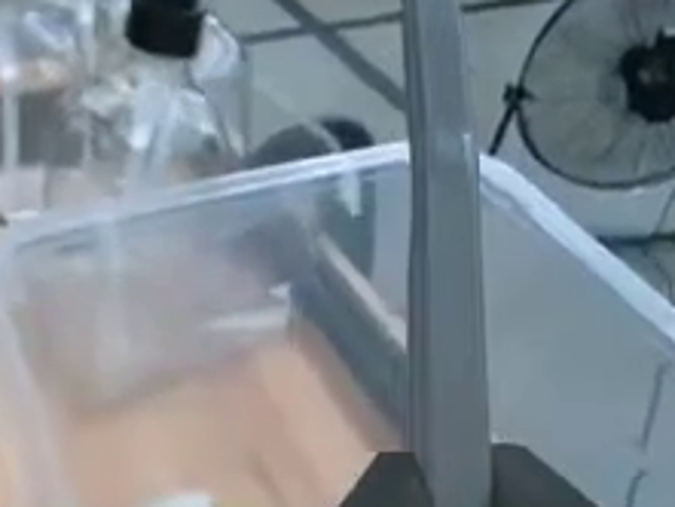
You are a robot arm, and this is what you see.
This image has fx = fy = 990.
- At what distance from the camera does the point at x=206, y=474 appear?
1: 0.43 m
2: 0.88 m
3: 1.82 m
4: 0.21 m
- 1
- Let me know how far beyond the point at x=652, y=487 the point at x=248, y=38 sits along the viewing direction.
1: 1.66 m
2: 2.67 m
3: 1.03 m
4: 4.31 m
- 2
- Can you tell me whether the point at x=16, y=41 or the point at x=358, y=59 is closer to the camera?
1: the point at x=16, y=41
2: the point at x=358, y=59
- 1
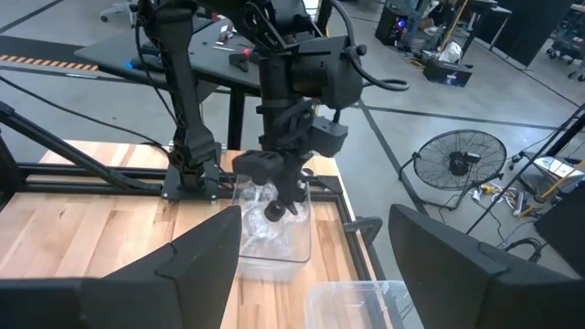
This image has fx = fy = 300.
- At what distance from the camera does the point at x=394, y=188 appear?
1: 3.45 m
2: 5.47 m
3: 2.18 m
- 3
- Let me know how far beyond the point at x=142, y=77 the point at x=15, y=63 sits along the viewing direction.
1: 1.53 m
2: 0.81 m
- 1
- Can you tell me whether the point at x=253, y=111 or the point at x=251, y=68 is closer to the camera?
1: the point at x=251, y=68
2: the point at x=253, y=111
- 1
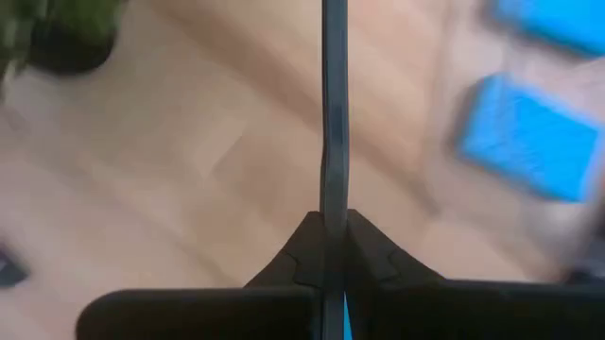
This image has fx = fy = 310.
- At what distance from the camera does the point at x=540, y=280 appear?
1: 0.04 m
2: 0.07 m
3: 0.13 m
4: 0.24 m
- 4
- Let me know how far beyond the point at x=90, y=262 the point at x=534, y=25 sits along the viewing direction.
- 0.04 m
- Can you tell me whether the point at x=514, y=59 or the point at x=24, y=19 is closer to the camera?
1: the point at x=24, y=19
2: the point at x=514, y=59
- 1
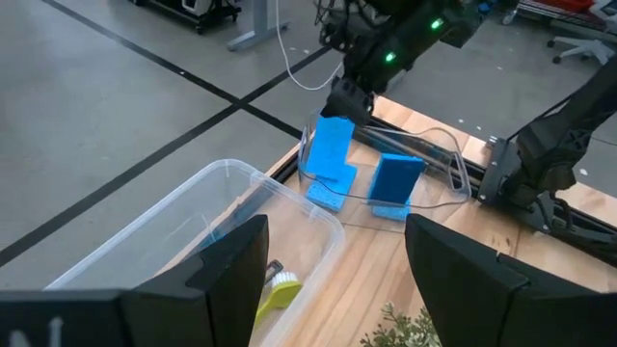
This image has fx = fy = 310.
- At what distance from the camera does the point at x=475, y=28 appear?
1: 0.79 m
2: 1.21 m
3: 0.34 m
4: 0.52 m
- 3
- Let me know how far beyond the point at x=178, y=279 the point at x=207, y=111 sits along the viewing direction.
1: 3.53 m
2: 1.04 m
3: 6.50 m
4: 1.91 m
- 4
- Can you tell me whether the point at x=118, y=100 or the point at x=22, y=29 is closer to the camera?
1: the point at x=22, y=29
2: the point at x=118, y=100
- 2
